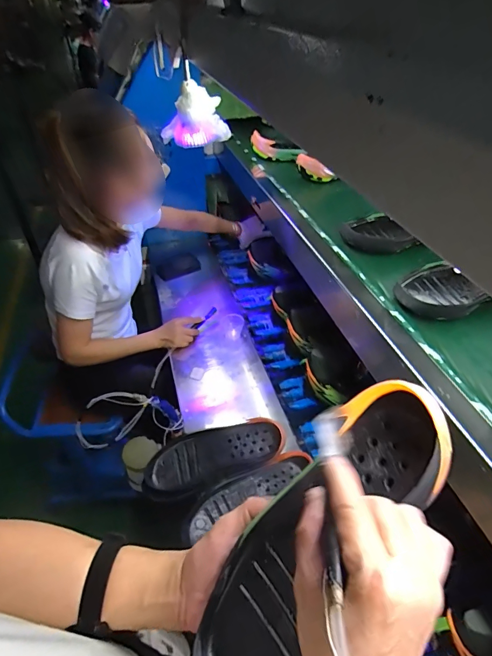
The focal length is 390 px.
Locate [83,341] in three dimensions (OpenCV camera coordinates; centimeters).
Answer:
(-41.1, 3.4, 97.3)

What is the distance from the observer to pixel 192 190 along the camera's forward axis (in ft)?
4.92

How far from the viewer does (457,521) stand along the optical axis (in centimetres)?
70.8

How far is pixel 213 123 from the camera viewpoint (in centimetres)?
85.1

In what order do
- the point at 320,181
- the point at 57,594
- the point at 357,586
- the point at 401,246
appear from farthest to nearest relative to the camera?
the point at 320,181 → the point at 401,246 → the point at 57,594 → the point at 357,586

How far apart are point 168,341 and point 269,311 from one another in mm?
355

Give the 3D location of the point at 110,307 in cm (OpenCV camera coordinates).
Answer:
(-36.3, -5.6, 102.9)

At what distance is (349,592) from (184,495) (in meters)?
0.58

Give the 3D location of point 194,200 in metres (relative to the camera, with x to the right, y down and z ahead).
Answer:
(-0.204, -0.502, 1.536)

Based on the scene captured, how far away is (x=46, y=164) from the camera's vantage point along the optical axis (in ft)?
4.94

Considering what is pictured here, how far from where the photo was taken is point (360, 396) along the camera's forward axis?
0.34m

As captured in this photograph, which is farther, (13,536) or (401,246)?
(401,246)

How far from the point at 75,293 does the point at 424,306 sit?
0.74 m

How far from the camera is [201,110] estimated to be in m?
0.86

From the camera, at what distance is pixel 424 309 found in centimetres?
56.2

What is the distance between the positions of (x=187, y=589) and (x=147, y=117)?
128.4 cm

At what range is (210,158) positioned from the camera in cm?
137.1

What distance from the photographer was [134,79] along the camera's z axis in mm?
1160

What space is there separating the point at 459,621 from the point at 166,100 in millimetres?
1359

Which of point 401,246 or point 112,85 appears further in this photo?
point 112,85

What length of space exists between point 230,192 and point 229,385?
822mm

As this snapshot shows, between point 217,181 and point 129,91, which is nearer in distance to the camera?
point 129,91

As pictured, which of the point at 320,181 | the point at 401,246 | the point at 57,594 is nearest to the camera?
the point at 57,594
